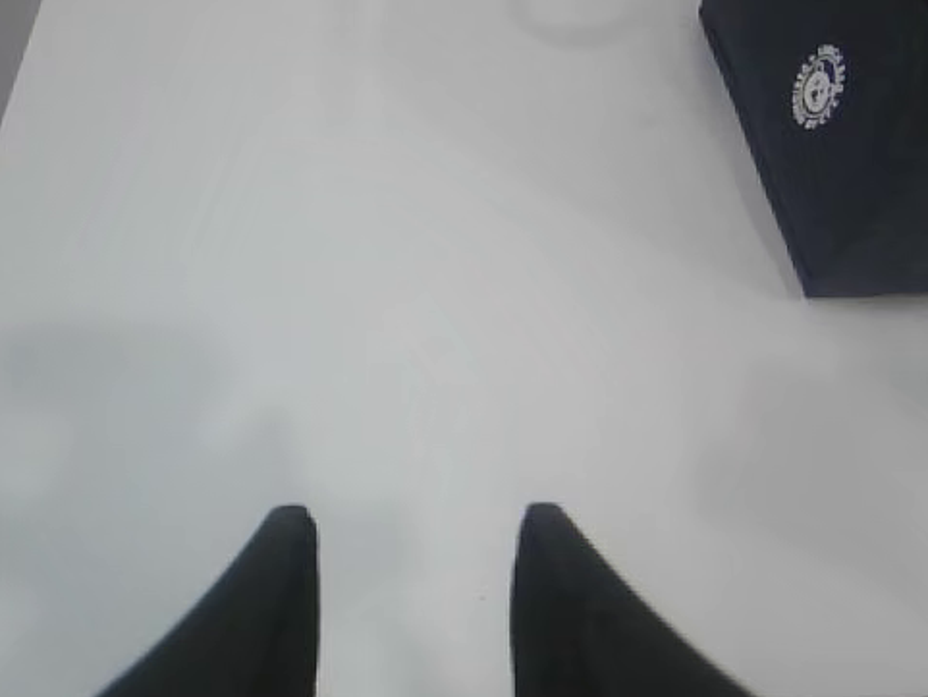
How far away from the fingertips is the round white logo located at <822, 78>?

14.3 inches

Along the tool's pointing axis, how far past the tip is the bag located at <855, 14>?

11.7 inches

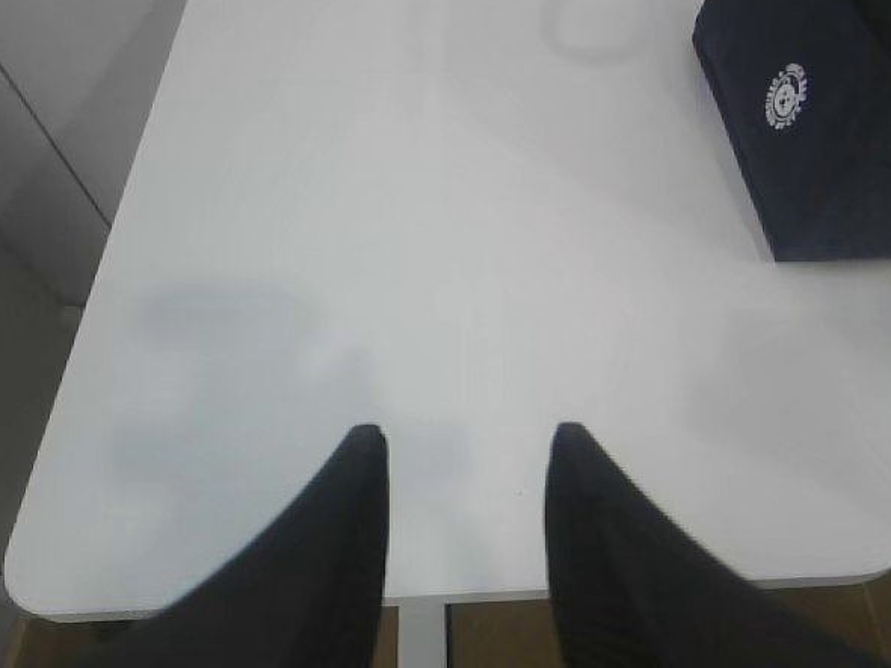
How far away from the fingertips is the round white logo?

14.3 inches

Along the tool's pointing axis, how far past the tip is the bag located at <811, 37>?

11.9 inches

